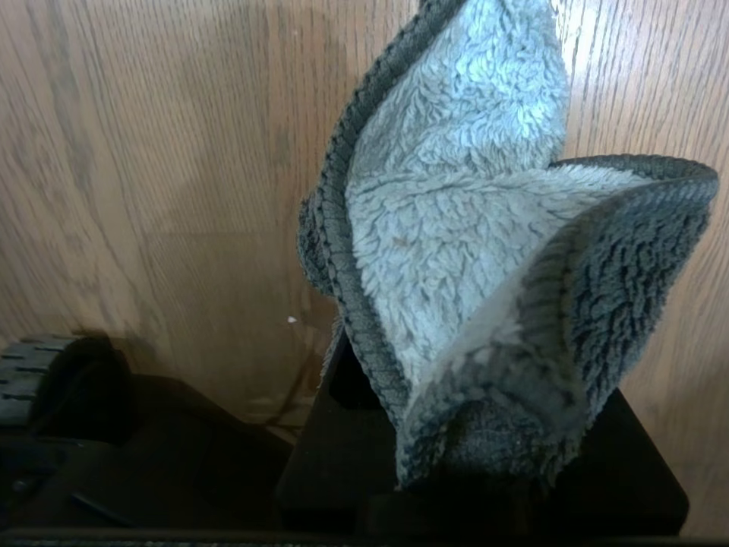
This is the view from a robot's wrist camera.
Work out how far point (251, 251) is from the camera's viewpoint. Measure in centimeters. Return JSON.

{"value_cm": 51.1}

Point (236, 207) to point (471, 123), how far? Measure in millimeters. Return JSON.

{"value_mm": 406}

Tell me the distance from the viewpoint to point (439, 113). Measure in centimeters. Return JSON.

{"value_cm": 11.7}

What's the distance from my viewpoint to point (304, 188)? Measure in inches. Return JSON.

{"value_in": 18.9}

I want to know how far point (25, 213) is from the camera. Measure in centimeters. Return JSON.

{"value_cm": 51.3}

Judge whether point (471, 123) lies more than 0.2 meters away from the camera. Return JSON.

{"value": false}

